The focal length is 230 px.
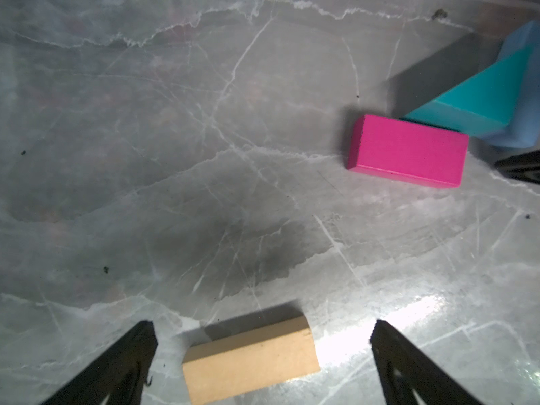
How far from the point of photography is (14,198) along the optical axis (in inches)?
5.48

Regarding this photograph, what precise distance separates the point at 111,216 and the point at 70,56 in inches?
3.79

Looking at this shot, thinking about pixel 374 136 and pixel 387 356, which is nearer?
pixel 387 356

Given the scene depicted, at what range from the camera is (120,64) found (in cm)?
14.0

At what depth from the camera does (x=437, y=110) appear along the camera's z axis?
12.1cm

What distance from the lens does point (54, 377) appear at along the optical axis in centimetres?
13.9

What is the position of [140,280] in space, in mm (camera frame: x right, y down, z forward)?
(-80, 46, 140)

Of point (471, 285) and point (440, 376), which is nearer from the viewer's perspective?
point (440, 376)

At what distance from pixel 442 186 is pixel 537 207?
70mm

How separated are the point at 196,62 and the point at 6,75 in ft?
0.388

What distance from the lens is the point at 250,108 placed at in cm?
14.1

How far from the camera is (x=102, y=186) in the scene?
14.0 cm

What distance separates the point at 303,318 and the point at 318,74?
14.1 centimetres

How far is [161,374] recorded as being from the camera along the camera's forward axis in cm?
14.1

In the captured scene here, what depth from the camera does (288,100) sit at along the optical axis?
0.465 ft

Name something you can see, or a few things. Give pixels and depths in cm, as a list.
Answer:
- tan block (250, 361): 12.8 cm

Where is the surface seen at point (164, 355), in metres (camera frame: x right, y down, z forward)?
(-0.066, 0.089, 0.141)
